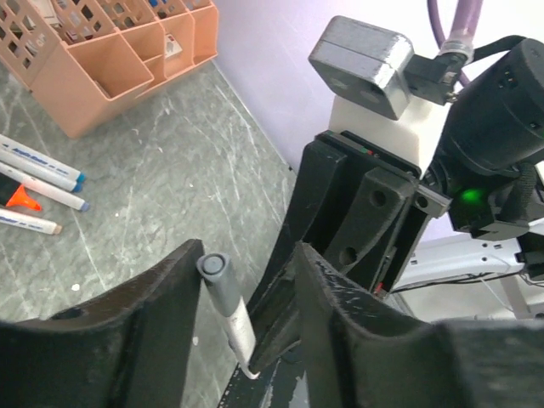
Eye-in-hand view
[INFO] pixel (396, 373) camera distance: 1.6 inches.
[INFO] pixel (59, 348) depth estimate: 1.7 inches.
[INFO] camera depth of pixel (57, 76): 14.6 inches.
[INFO] pixel (449, 190) depth estimate: 9.8 inches.
